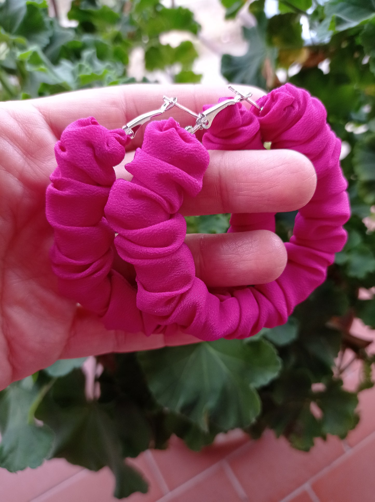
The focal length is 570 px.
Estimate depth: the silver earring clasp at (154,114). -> About 14.3 centimetres
